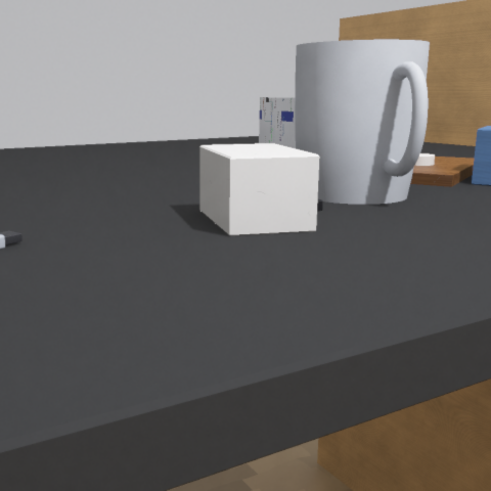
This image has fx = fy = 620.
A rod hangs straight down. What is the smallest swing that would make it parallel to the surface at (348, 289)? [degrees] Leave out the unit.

90

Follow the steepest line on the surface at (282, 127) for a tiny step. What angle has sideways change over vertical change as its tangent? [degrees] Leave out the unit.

0

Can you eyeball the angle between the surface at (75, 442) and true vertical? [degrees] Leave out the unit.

0

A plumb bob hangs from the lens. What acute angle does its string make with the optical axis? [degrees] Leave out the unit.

76

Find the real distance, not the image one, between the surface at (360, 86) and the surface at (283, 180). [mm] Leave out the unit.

123

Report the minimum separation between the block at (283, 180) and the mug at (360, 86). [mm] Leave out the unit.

43

